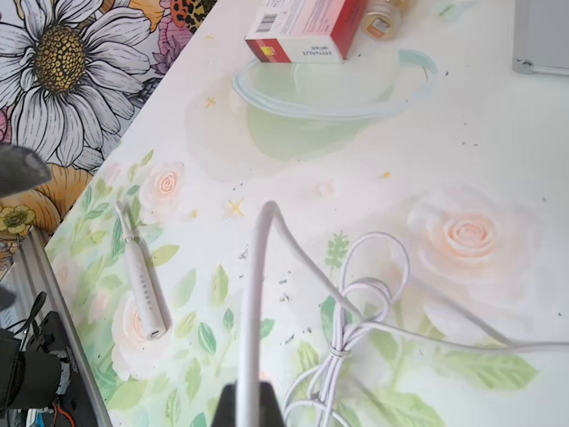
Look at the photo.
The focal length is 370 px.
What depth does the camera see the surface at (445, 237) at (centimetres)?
About 33.2cm from the camera.
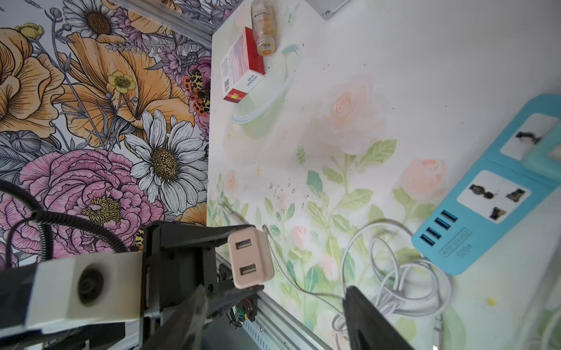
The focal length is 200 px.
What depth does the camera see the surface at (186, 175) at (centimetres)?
About 73.1cm from the camera.
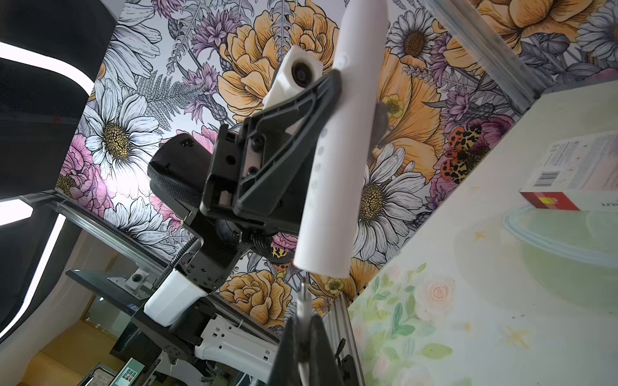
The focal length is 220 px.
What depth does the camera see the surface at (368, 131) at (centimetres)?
About 10.3cm from the camera.
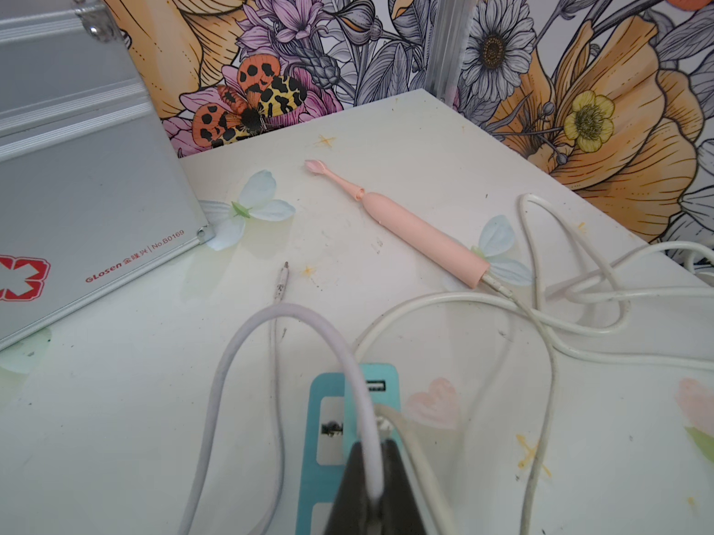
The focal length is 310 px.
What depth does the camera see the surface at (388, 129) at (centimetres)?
About 41.8cm from the camera.
